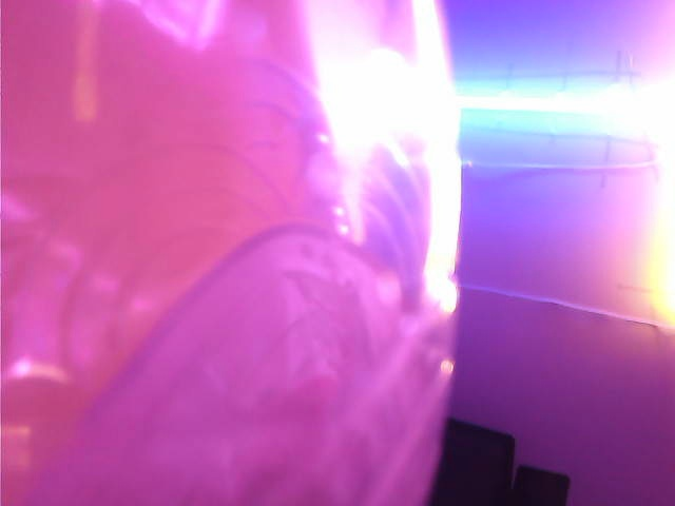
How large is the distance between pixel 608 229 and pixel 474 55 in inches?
27.48

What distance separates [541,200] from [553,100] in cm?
31.2

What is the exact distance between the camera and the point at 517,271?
159.7 cm

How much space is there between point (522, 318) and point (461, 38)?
944mm

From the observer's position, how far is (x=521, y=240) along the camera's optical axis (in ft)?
5.202

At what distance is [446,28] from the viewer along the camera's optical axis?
1.578m

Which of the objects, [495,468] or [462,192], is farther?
[462,192]

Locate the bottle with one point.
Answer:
(233,317)

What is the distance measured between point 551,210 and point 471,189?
257mm

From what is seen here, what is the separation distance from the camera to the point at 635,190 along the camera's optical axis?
147.1cm

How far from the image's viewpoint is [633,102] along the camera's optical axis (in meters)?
1.442

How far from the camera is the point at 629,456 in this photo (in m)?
1.458

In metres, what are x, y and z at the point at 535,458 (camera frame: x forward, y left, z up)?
(1.556, -0.618, -0.667)

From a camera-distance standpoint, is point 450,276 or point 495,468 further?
point 450,276

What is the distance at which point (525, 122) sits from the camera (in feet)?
5.066

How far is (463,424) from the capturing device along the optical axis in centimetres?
149.1

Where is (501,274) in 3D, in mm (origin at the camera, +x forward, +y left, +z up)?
(1612, -530, -77)
